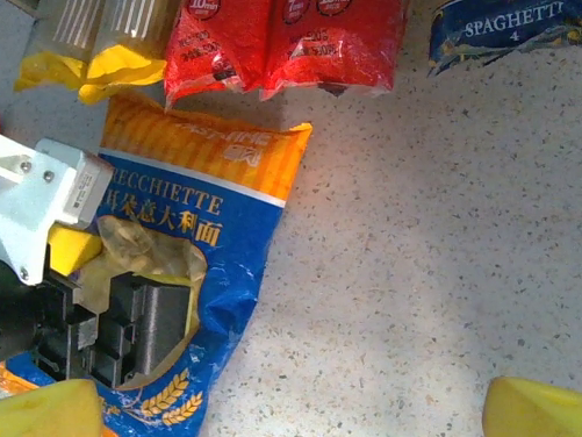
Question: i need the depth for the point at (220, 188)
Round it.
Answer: 31 cm

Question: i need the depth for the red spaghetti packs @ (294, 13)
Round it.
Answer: 25 cm

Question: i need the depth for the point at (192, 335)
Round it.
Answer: 30 cm

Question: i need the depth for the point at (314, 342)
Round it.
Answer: 30 cm

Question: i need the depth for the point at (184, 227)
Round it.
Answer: 31 cm

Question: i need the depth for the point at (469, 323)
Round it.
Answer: 26 cm

